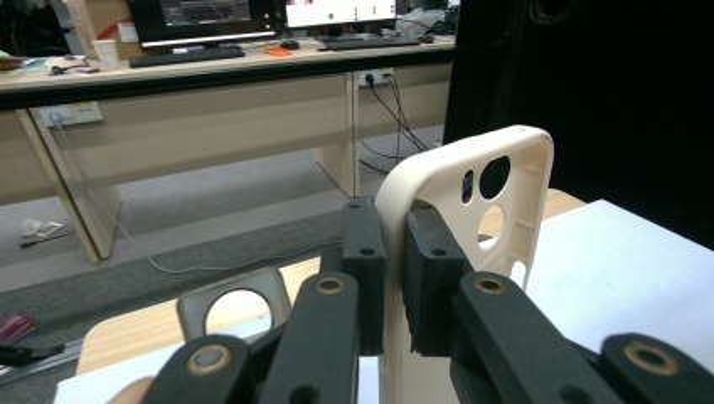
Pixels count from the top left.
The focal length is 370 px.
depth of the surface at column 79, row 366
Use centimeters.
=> 40.4 centimeters
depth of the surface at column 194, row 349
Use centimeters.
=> 5.7 centimeters
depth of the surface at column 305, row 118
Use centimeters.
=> 168.1 centimeters
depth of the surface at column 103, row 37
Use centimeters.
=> 150.5 centimeters
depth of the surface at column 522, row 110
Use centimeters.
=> 141.8 centimeters
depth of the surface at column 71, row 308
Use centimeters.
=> 137.5 centimeters
